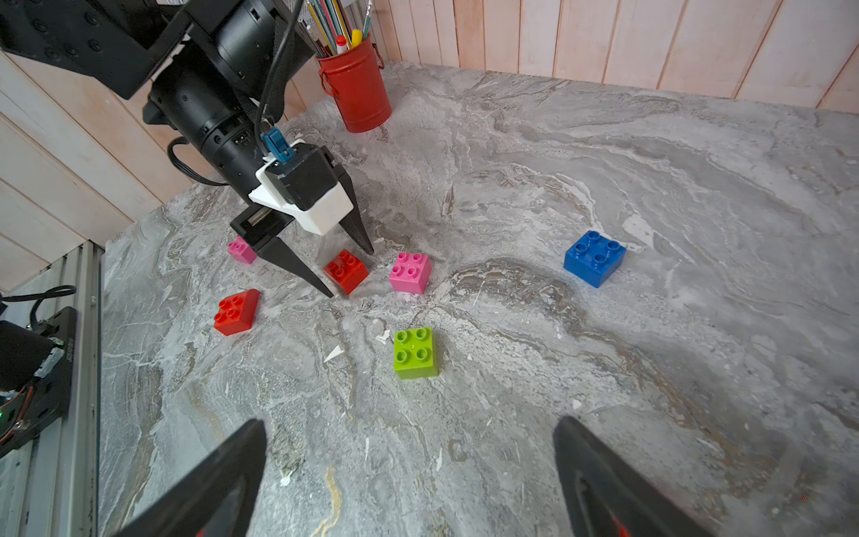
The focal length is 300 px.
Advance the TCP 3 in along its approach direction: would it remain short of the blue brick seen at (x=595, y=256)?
Yes

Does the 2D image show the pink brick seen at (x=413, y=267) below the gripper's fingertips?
No

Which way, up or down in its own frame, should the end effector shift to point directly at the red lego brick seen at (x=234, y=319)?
Down

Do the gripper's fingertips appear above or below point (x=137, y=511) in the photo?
Above

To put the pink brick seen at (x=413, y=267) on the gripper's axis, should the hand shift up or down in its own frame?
Down

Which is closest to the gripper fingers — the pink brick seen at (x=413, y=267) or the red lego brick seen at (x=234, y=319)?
The pink brick

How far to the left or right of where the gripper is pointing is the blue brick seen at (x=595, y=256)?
Right by 5.7 in

